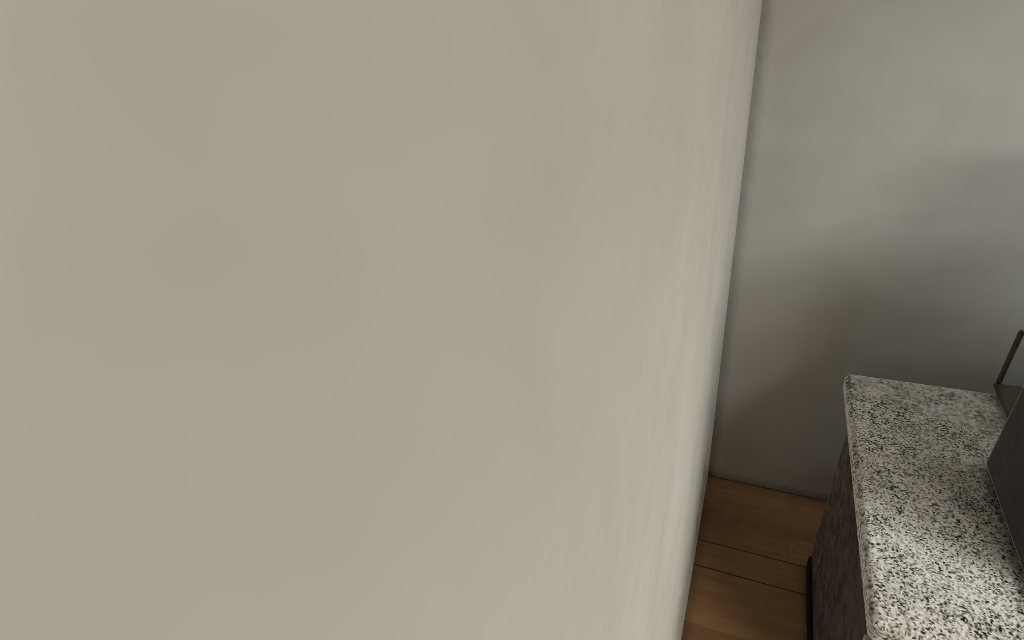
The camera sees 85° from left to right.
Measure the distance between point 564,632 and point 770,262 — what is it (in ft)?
6.924

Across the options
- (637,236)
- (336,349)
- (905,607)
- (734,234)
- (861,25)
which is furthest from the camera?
(734,234)

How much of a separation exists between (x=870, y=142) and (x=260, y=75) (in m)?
2.171

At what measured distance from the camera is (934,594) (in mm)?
1305

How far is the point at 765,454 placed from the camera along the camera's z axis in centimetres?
264.6

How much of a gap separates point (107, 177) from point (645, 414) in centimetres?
47.4

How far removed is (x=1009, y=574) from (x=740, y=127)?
1248 millimetres

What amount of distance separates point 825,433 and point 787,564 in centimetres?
58.4

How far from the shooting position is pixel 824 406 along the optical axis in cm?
239.1

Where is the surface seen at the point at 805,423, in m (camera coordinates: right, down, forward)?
(1.289, 0.455, 2.471)

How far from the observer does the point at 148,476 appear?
0.243 feet

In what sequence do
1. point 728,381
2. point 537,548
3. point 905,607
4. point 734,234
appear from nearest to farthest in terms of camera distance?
point 537,548 → point 905,607 → point 734,234 → point 728,381

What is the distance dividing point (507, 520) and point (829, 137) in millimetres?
2065

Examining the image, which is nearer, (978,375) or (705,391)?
(705,391)

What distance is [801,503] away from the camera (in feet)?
8.684

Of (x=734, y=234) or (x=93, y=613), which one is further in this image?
(x=734, y=234)

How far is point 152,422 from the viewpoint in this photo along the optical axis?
0.242 feet

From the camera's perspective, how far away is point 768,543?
8.180 feet

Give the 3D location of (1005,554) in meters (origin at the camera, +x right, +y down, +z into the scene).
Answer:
(1.198, 0.569, 1.366)

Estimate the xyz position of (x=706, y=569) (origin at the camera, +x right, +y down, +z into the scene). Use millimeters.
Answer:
(837, 1074, 2422)

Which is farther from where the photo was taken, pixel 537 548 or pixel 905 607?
pixel 905 607

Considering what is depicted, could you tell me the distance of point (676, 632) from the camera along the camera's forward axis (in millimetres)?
1700

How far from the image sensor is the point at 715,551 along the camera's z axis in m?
2.488
